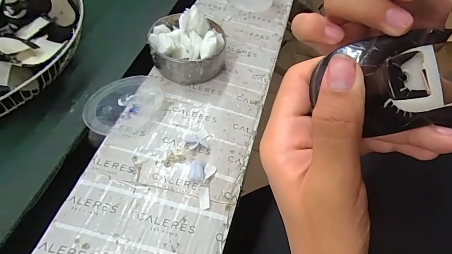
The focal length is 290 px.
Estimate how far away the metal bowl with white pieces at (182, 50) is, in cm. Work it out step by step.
Opposite edges: (193, 5), (192, 85)
Physical span ~ 12.9 cm
Span in the image = sqrt((193 - 192)**2 + (85 - 5)**2) = 80 px
Distance = focal length * physical span / span in the image = 290 * 12.9 / 80 = 46.8 cm
